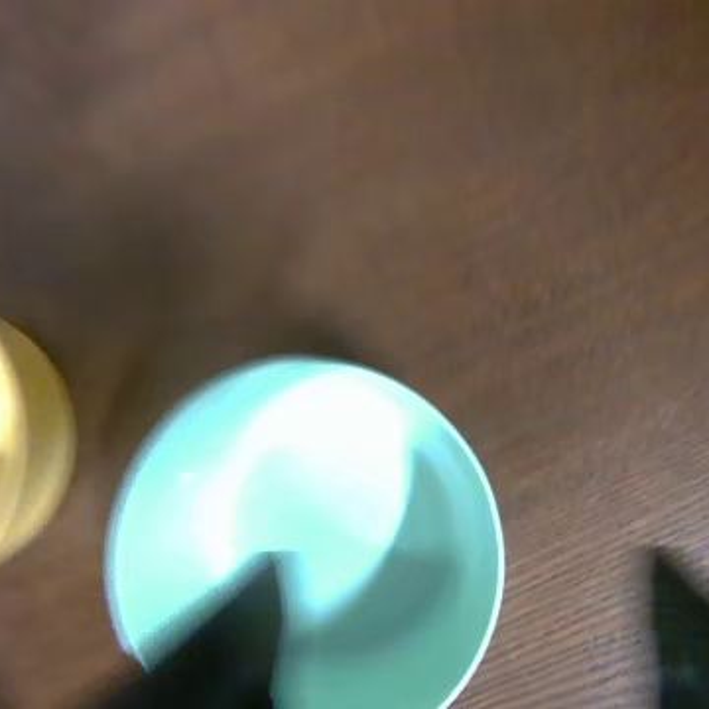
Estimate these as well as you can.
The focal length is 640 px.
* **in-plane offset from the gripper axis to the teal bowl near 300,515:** left: 0.06 meters, then down: 0.08 meters
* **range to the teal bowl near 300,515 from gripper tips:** 0.16 meters
